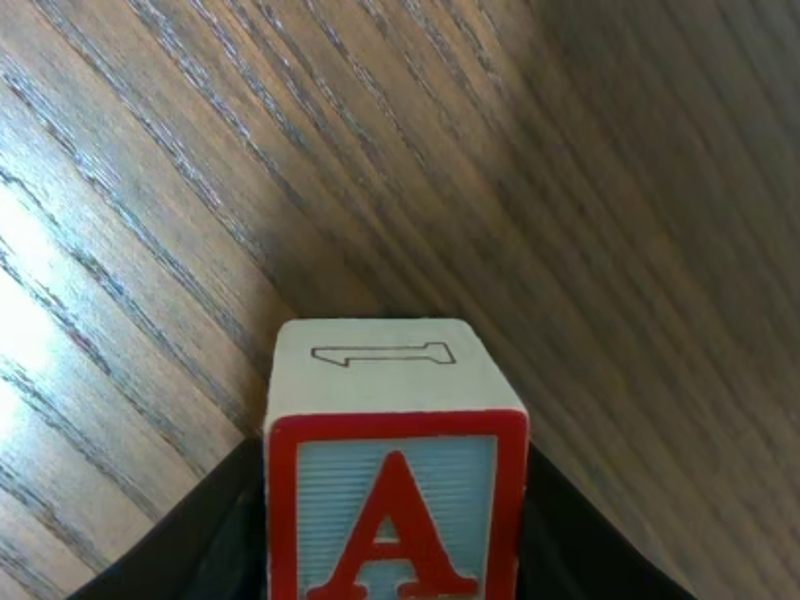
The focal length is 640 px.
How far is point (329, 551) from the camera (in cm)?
7.4
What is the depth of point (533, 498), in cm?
7.4
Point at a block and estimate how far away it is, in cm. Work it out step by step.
Position in the image: (396, 431)
Edge pixels: (266, 459), (525, 459)
Span in the image = 525 - 266 = 259 px
Physical span ~ 3.0 cm
Distance from the camera = focal length * physical span / span in the image = 640 * 3.0 / 259 = 7.4 cm
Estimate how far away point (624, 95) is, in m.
0.100
